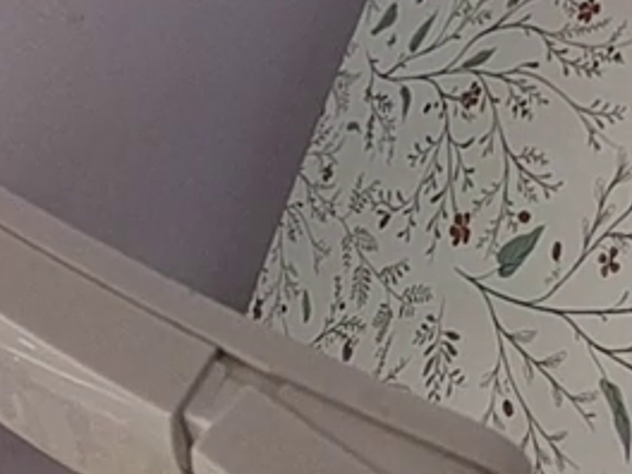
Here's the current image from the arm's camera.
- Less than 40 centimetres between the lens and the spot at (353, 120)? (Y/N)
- N.
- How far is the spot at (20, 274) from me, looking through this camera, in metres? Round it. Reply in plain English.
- The estimated depth of the spot at (20, 274) from the camera is 0.09 metres.
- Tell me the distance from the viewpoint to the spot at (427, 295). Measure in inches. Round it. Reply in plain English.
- The distance from the camera to the spot at (427, 295) is 17 inches.
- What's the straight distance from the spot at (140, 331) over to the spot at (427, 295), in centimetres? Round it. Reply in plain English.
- The estimated distance from the spot at (427, 295) to the spot at (140, 331) is 34 centimetres.
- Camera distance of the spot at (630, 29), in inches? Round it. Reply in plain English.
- The distance between the lens and the spot at (630, 29) is 13 inches.
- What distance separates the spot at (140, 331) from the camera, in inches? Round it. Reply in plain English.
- The spot at (140, 331) has a depth from the camera of 3 inches.
